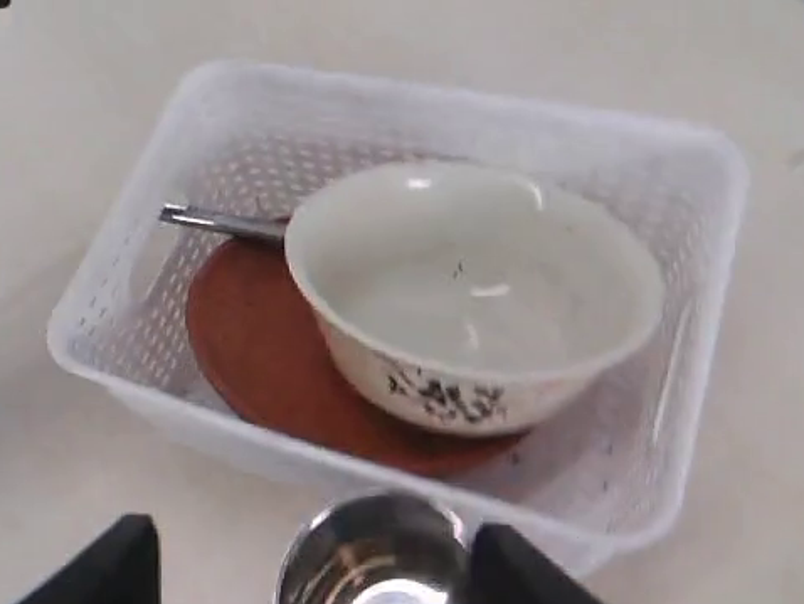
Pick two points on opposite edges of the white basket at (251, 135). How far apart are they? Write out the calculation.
Real span: about 21.7 cm
Edge pixels: (96, 237), (709, 365)
Span in the image = sqrt((709 - 96)^2 + (365 - 237)^2) = 626 px
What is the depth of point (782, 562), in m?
0.305
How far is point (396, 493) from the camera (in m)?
0.254
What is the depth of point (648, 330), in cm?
25.8
